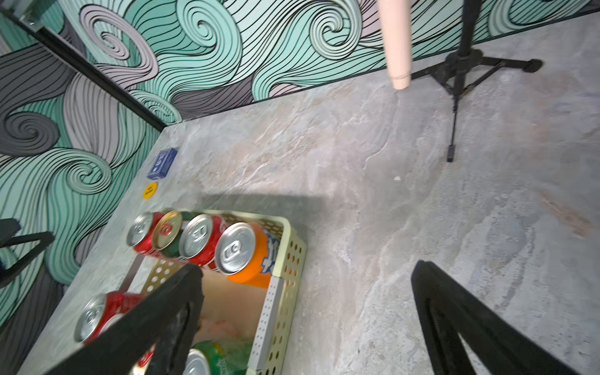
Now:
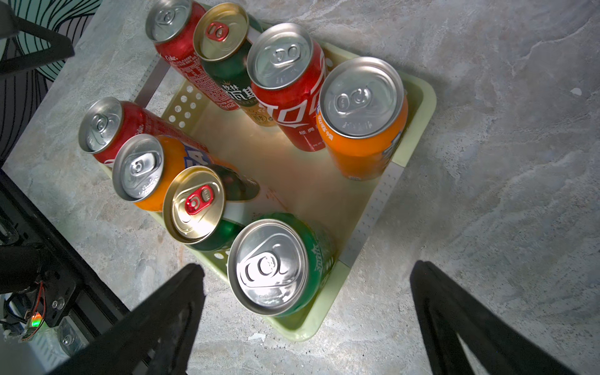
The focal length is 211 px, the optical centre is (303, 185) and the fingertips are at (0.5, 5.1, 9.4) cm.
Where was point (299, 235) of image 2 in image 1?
[206, 357]
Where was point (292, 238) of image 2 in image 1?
[202, 360]
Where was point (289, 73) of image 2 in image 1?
[202, 243]
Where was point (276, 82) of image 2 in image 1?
[196, 251]
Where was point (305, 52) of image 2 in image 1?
[209, 228]
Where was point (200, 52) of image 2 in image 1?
[156, 245]
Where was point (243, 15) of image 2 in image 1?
[179, 215]
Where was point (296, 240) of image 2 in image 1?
[204, 361]
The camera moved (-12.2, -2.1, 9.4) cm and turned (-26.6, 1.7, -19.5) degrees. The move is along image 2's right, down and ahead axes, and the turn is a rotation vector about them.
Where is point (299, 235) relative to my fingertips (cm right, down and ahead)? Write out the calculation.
In image 1: (206, 357)
Lens distortion: small
With the camera's turn undone = (206, 357) rotated by (26.6, -1.7, 19.5) degrees = (188, 202)
Disparity in x = 188 - 299 = -111 px
Pixels from centre = 188 - 303 = -115 px
Depth = (focal length * move right - pixels from centre * move ahead) / disparity = (211 * (-12.2) - (-115) * 9.4) / (-111) = (-2574.2 - (-1081)) / (-111) = -1493.2 / (-111) = 13.5 cm
Right of the camera: about -0.3 cm
Down from the camera: about 2.9 cm
Offset = (right, down, depth) - fingertips = (-0.3, 2.9, 13.5) - (0.5, 5.1, 9.4) = (-0.8, -2.2, 4.1) cm
Would the fingertips close on that exact spot? no
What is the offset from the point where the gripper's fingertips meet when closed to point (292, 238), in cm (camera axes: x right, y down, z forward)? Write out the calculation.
In image 1: (202, 360)
Lens distortion: small
With the camera's turn undone = (202, 360) rotated by (26.6, -1.7, 19.5) degrees = (185, 203)
Disparity in x = 185 - 292 = -107 px
Pixels from centre = 185 - 303 = -118 px
Depth = (focal length * move right - pixels from centre * move ahead) / disparity = (211 * (-12.2) - (-118) * 9.4) / (-107) = (-2574.2 - (-1109.2)) / (-107) = -1465 / (-107) = 13.7 cm
Right of the camera: about -0.7 cm
Down from the camera: about 3.2 cm
Offset = (right, down, depth) - fingertips = (-0.7, 3.2, 13.7) - (0.5, 5.1, 9.4) = (-1.2, -1.9, 4.3) cm
Would the fingertips close on that exact spot? no
